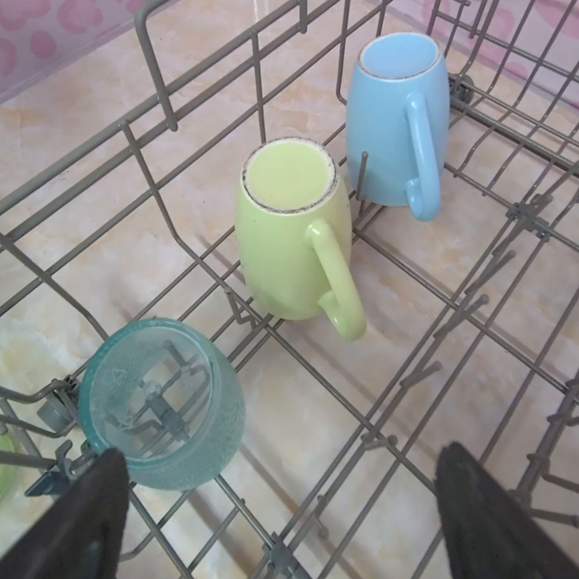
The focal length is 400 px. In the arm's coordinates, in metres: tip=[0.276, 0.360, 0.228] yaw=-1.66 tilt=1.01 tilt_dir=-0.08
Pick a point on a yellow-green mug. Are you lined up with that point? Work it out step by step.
Yellow-green mug: pixel (291, 216)
Where the gripper would land if lowered vertically: (283, 492)
Gap right in the image ≈ 0.007 m
Gap up in the image ≈ 0.119 m
Image right, in the arm's axes = (cos(yaw), sin(yaw)) = (cos(-1.66), sin(-1.66)) = (-0.089, -0.996)
Image up, in the arm's axes = (-sin(yaw), cos(yaw)) = (0.996, -0.089)
Move = gap right × image right + gap up × image up = 0.007 × (-0.089, -0.996) + 0.119 × (0.996, -0.089) = (0.118, -0.018) m
Goal = tip + move = (0.276, 0.360) + (0.118, -0.018) = (0.394, 0.342) m
Distance to move = √(0.118² + (-0.018)²) = 0.119 m
Lined up (within 0.02 m)? 0.119 ≥ 0.02, so no
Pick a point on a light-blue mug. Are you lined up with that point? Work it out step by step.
Light-blue mug: pixel (400, 93)
Where the gripper would land if lowered vertically: (283, 492)
Gap right in the image ≈ 0.082 m
Gap up in the image ≈ 0.212 m
Image right, in the arm's axes = (cos(yaw), sin(yaw)) = (cos(-1.66), sin(-1.66)) = (-0.089, -0.996)
Image up, in the arm's axes = (-sin(yaw), cos(yaw)) = (0.996, -0.089)
Move = gap right × image right + gap up × image up = 0.082 × (-0.089, -0.996) + 0.212 × (0.996, -0.089) = (0.204, -0.101) m
Goal = tip + move = (0.276, 0.360) + (0.204, -0.101) = (0.480, 0.259) m
Distance to move = √(0.204² + (-0.101)²) = 0.228 m
Lined up (within 0.02 m)? 0.228 ≥ 0.02, so no
